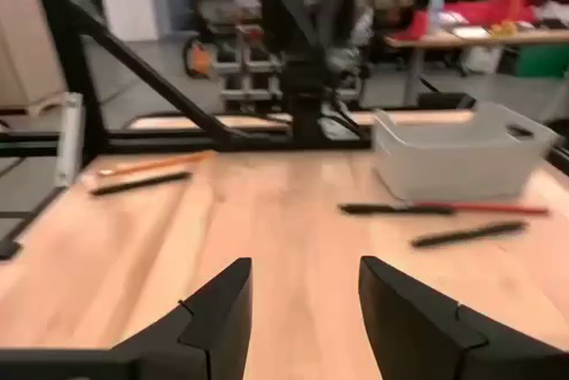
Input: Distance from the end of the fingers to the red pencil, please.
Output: 429 millimetres
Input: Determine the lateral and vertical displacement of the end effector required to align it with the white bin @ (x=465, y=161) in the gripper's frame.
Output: 224 millimetres to the right, 46 millimetres down
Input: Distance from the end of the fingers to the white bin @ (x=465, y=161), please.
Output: 408 millimetres
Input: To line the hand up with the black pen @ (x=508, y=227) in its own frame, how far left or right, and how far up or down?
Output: 261 millimetres to the right, 111 millimetres down
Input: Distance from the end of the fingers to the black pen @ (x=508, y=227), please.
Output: 405 millimetres
